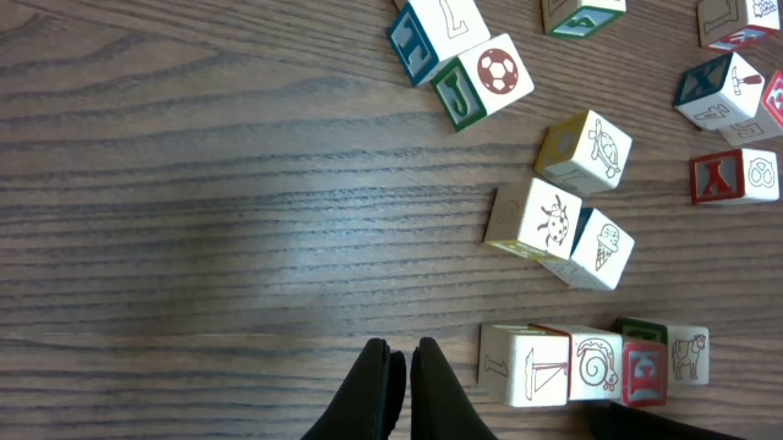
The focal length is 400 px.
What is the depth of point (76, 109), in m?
0.151
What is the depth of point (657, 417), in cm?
19.2
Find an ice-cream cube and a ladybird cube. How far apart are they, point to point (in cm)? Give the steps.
Ice-cream cube: pixel (603, 248), depth ≈ 19.0 cm
Ladybird cube: pixel (537, 219), depth ≈ 17.8 cm
Gap across the image ≈ 3.9 cm
Depth gap = 19.0 − 17.8 = 1.2 cm
Distance = √(gap across the image² + depth gap²) = √(3.9² + 1.2²) = 4.1 cm
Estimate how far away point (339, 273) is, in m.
0.178
